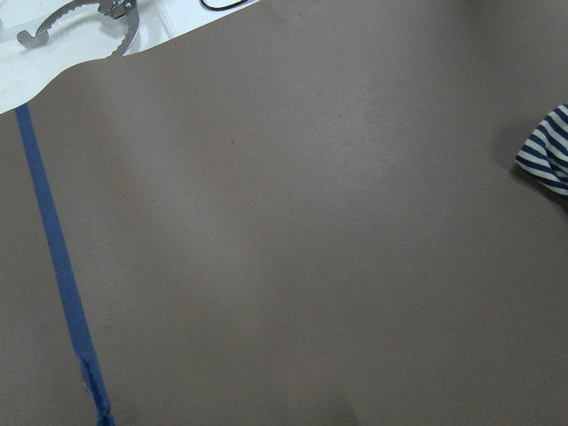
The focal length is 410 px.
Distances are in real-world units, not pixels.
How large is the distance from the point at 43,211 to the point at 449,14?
0.307m

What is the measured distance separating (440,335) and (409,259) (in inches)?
1.59

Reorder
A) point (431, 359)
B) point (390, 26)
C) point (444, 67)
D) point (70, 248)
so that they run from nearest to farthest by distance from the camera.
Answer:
point (431, 359)
point (70, 248)
point (444, 67)
point (390, 26)

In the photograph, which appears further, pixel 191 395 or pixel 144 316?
pixel 144 316

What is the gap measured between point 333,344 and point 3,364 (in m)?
0.171

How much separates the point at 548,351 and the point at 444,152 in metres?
0.117

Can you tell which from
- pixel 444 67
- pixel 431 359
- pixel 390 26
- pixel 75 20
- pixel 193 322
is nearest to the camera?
pixel 431 359

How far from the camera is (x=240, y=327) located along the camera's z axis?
0.689 feet

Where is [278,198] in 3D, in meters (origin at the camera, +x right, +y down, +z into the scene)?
(-0.004, -0.010, 0.242)

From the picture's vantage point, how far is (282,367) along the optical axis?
0.199 m

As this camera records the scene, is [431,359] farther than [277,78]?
No

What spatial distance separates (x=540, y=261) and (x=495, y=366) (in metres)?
0.060

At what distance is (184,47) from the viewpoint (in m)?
0.312

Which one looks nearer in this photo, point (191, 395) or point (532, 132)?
point (191, 395)

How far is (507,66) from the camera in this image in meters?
0.269

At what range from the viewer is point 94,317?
0.220m

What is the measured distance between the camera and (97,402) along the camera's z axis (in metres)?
0.200

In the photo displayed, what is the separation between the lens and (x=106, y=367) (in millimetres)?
207

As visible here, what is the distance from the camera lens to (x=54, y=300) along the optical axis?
0.745 feet

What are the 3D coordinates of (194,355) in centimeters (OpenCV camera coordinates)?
(-4.5, 7.0, 20.6)

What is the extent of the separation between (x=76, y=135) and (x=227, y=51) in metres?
0.122

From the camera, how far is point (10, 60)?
49.0cm

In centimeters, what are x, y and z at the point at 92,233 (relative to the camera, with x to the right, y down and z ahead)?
(-11.3, 1.1, 24.4)
